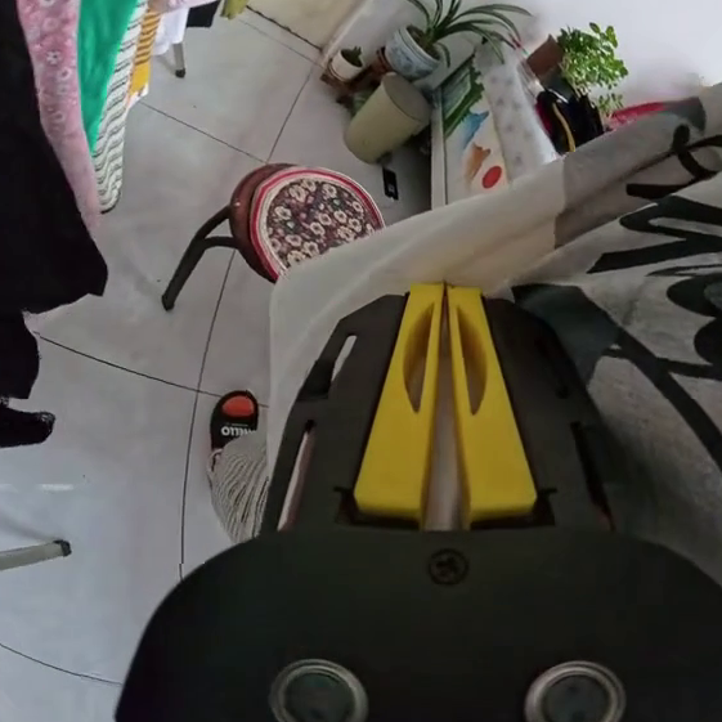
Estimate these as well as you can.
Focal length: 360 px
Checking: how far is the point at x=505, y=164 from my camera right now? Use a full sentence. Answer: The point at x=505, y=164 is at a depth of 1.038 metres.
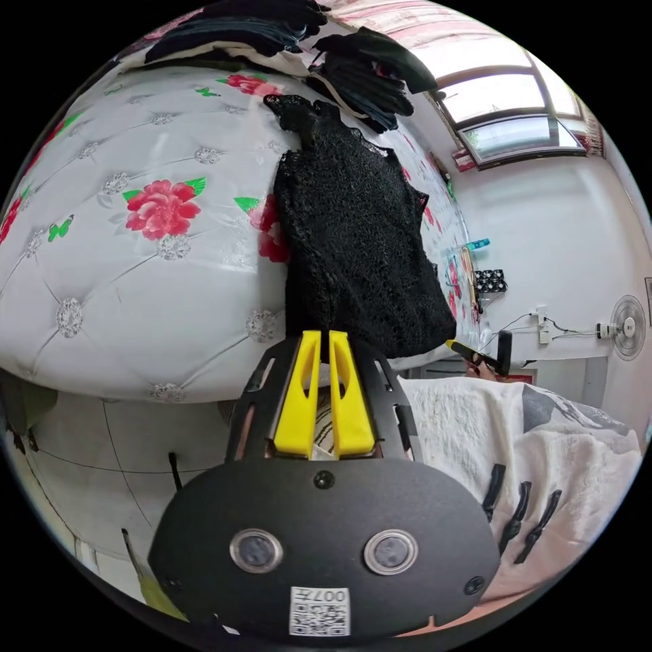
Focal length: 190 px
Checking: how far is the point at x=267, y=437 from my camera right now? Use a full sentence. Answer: The point at x=267, y=437 is at a depth of 0.061 metres.
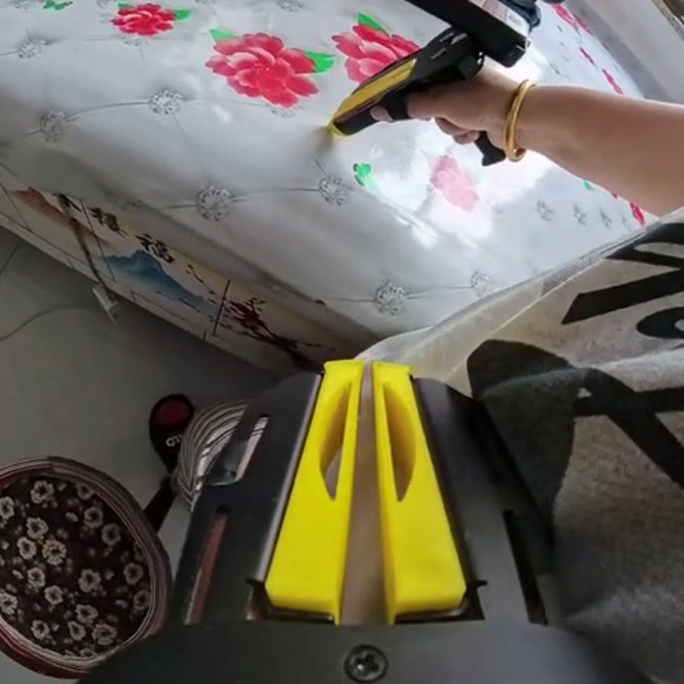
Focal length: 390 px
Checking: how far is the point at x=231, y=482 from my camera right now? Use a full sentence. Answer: The point at x=231, y=482 is at a depth of 0.079 metres.
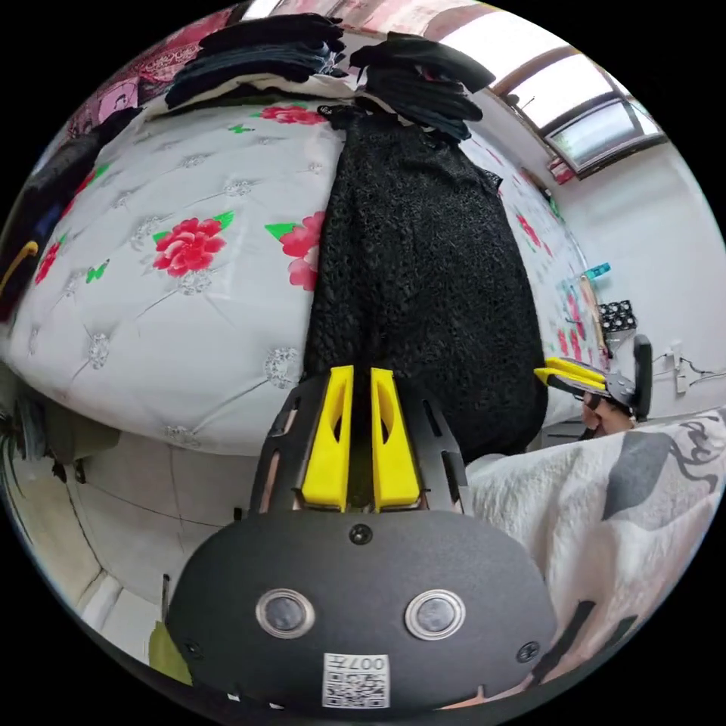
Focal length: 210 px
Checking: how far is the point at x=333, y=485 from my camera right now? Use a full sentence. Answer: The point at x=333, y=485 is at a depth of 0.063 metres.
